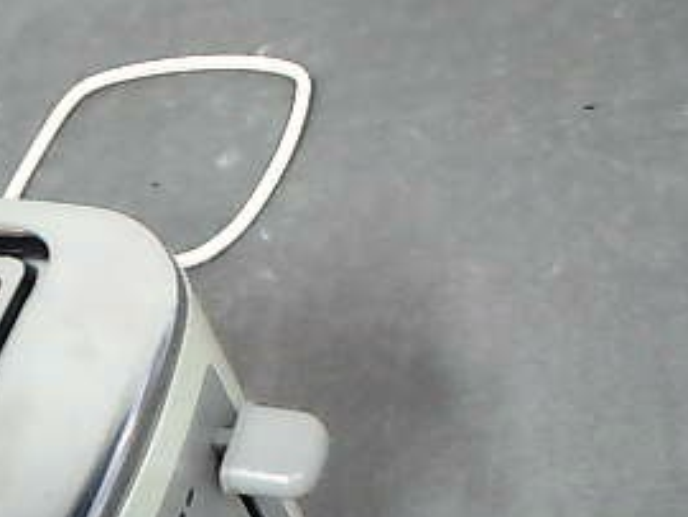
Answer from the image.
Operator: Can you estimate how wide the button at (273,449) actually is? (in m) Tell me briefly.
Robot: Best guess: 0.028 m.
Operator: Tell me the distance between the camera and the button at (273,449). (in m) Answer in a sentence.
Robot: The camera is 0.324 m from the button at (273,449).
